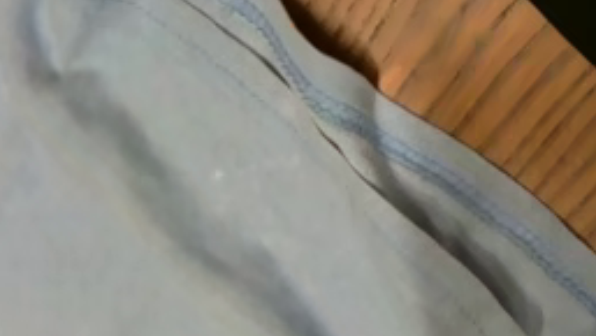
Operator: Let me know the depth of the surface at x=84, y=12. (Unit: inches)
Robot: around 9.1 inches
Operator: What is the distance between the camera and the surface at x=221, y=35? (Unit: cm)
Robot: around 22.1 centimetres
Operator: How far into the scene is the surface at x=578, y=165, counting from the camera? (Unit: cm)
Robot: around 19.3 centimetres
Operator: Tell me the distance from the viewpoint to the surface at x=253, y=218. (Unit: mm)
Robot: around 232 millimetres
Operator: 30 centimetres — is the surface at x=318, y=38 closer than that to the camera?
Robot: yes
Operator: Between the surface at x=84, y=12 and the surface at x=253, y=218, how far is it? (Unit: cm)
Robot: around 7.6 centimetres
